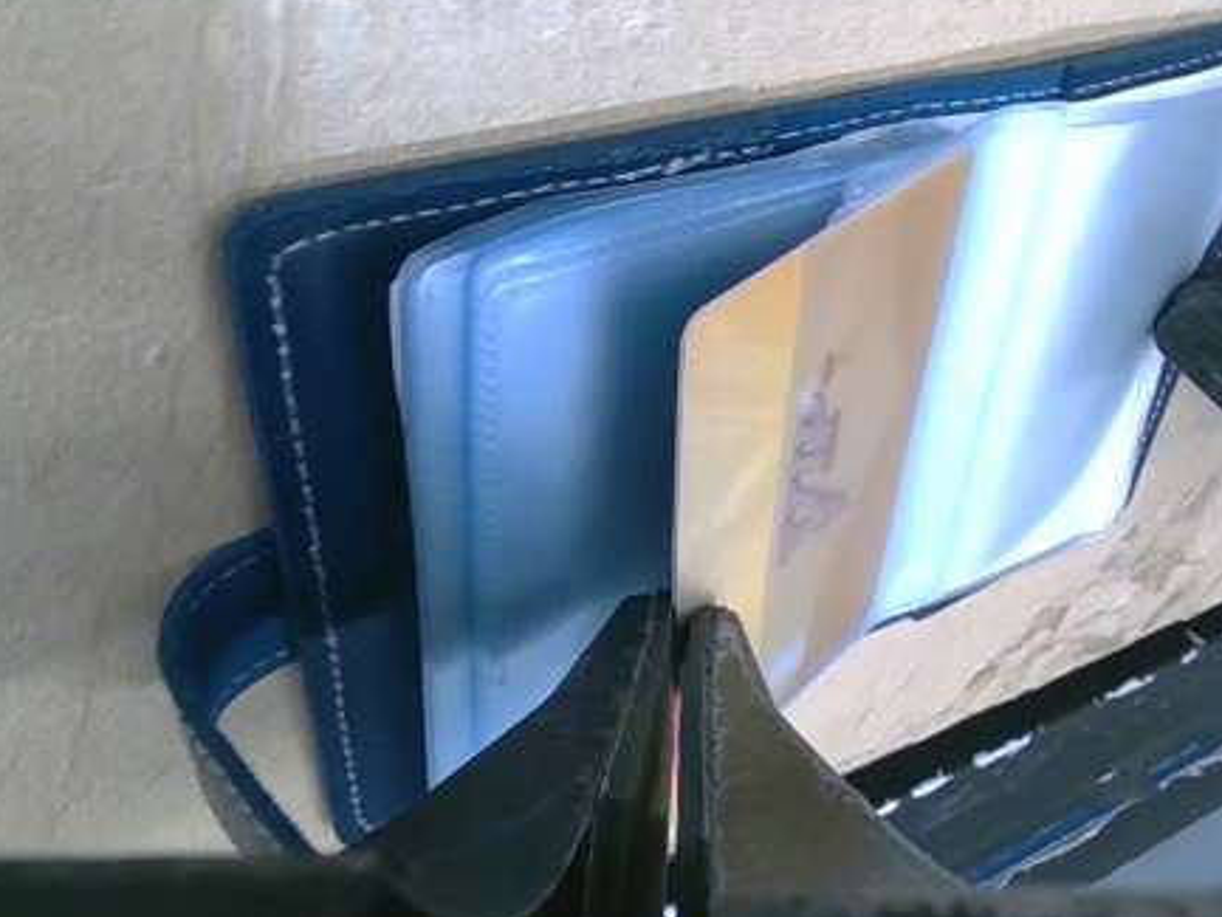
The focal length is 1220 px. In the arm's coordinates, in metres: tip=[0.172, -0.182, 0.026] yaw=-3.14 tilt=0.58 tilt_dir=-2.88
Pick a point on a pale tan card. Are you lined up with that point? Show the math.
Pale tan card: pixel (805, 342)
Where the gripper would land: (629, 556)
Offset right in the image ≈ 0.023 m
Offset up in the image ≈ 0.028 m
Image right, in the arm's axes = (cos(yaw), sin(yaw)) = (cos(-3.14), sin(-3.14)) = (-1.000, -0.002)
Image up, in the arm's axes = (-sin(yaw), cos(yaw)) = (0.002, -1.000)
Move = offset right × image right + offset up × image up = 0.023 × (-1.000, -0.002) + 0.028 × (0.002, -1.000) = (-0.023, -0.028) m
New position = tip + move = (0.172, -0.182) + (-0.023, -0.028) = (0.149, -0.210) m
Length of the move = √((-0.023)² + (-0.028)²) = 0.036 m
Lined up (within 0.02 m)? 0.036 ≥ 0.02, so no
